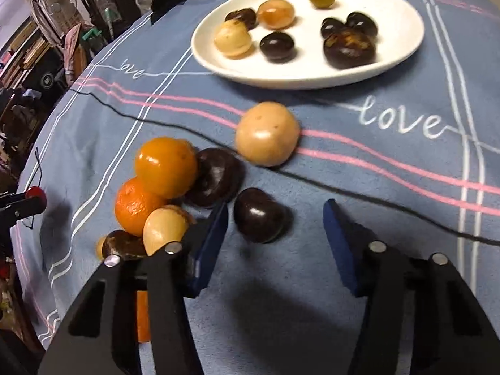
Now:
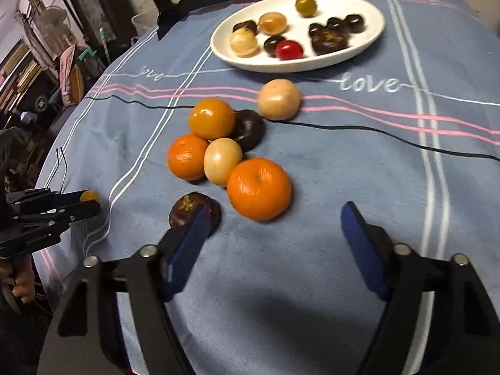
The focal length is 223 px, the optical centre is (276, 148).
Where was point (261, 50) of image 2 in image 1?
[256, 49]
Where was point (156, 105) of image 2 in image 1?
[127, 113]
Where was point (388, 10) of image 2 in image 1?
[424, 11]
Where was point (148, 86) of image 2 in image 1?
[124, 85]
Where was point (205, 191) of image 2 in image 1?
hidden
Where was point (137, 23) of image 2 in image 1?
[141, 4]
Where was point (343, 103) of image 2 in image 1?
[358, 149]
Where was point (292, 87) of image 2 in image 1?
[286, 119]
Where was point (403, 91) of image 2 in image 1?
[448, 139]
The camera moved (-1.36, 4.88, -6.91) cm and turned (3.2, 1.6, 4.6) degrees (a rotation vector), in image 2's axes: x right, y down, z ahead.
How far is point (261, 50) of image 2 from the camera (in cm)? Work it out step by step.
Match in image 1: (256, 49)
Lens distortion: too large to triangulate
Depth by eye ≈ 29.4 cm
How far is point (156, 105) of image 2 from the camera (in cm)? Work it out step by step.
Match in image 1: (127, 113)
Lens distortion: too large to triangulate
Depth by eye ≈ 29.2 cm
